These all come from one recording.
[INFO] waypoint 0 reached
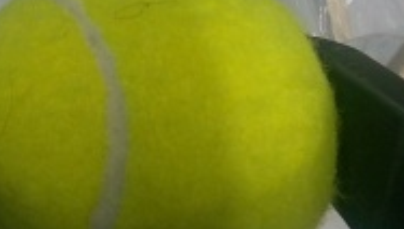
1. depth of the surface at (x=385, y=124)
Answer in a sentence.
It's 8.4 centimetres away.
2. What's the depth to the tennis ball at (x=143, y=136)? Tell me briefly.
Close to 6.7 centimetres.
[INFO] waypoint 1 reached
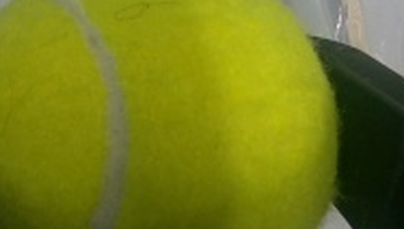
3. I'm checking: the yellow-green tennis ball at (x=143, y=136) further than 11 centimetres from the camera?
No
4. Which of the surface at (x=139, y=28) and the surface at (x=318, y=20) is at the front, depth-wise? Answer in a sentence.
The surface at (x=139, y=28) sits closer.
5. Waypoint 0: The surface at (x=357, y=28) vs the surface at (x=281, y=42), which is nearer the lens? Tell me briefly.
the surface at (x=281, y=42)
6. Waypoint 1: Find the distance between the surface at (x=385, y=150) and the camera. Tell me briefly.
Depth: 8.4 centimetres.
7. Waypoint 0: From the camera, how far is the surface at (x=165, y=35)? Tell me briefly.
Roughly 7.2 centimetres.
